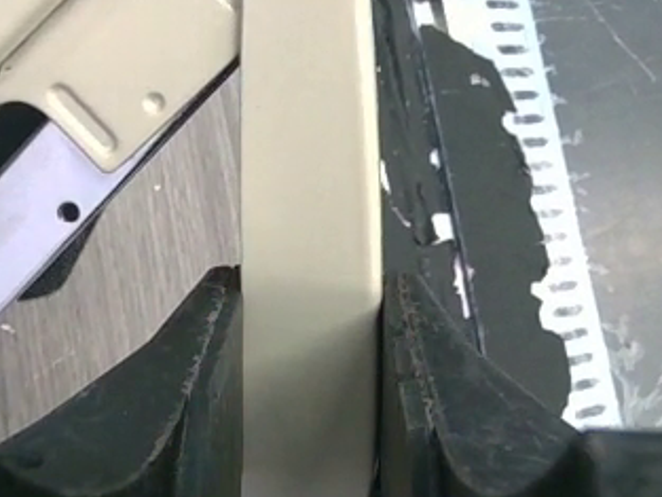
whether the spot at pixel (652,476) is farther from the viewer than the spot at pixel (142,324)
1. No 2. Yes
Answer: 1.
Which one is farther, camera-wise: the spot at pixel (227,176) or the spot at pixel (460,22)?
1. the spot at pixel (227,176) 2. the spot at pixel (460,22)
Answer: 2.
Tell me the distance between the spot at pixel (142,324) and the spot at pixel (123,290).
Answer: 1.4 cm
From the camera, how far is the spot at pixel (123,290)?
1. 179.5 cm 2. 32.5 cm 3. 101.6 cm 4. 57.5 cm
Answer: 2.
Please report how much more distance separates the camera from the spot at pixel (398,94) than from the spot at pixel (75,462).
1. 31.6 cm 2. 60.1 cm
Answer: 1.
